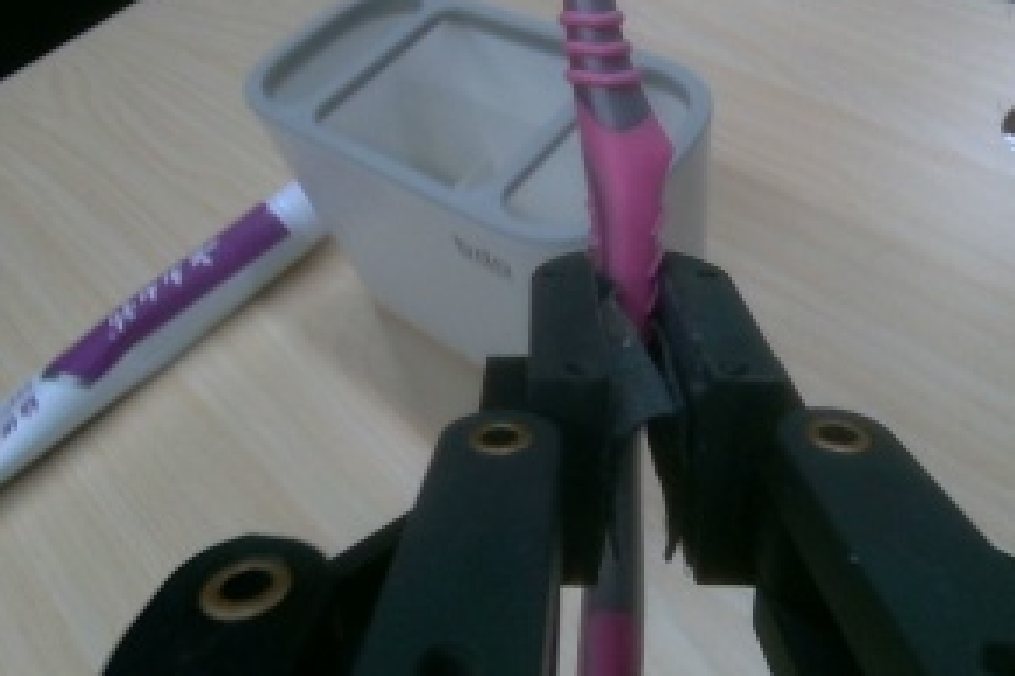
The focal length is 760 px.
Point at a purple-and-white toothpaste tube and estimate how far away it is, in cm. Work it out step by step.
Pixel: (215, 278)
Opposite edges: (91, 331), (133, 387)
Apparent span = √((133 - 91)² + (387 - 331)²) = 70 px
Actual span ≈ 2.8 cm
Distance from the camera = focal length × actual span / apparent span = 760 × 2.8 / 70 = 30.4 cm
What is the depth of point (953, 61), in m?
0.374
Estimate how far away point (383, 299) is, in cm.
32.6
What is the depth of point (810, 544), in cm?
6.3
